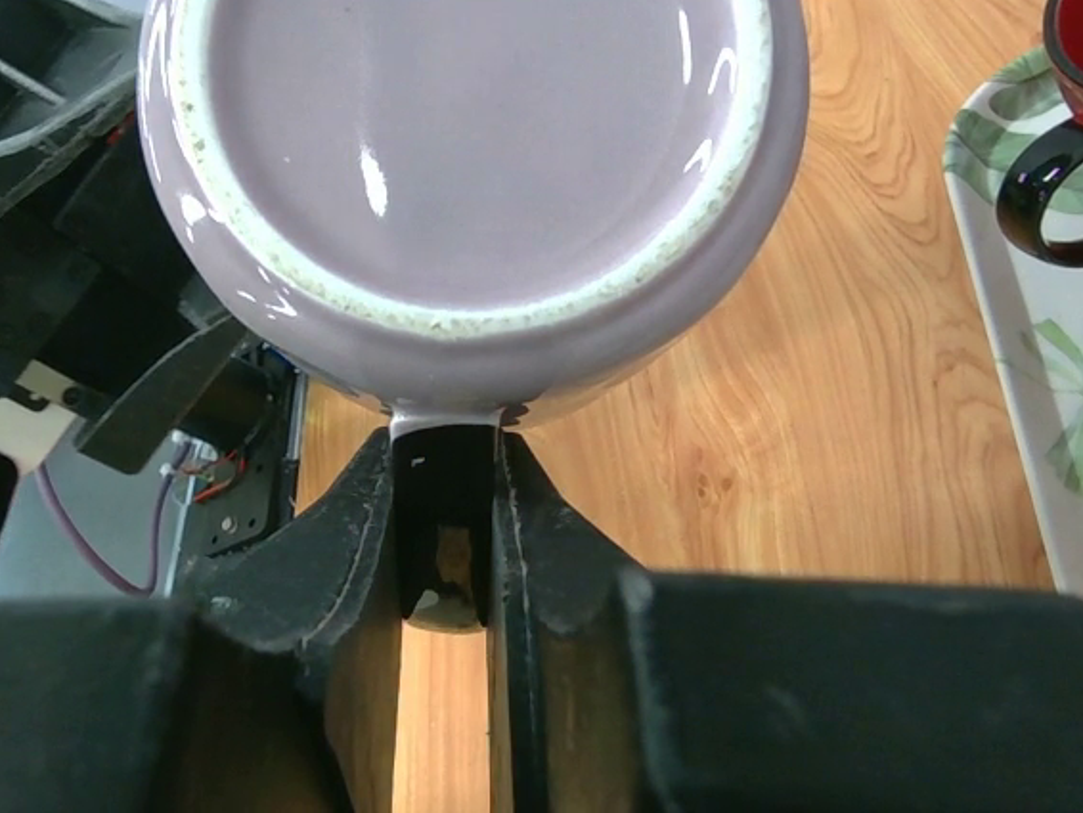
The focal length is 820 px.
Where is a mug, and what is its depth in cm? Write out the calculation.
Location: (475, 85)
Edge pixels: (148, 164), (796, 164)
Apparent span = 796 - 148 = 648 px
Actual span: about 7.8 cm
Distance = focal length * actual span / apparent span = 820 * 7.8 / 648 = 9.9 cm
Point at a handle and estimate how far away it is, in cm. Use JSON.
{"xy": [1038, 173], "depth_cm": 22.2}
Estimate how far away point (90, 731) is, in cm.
3.1
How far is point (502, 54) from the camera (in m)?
0.097
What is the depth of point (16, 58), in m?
0.206
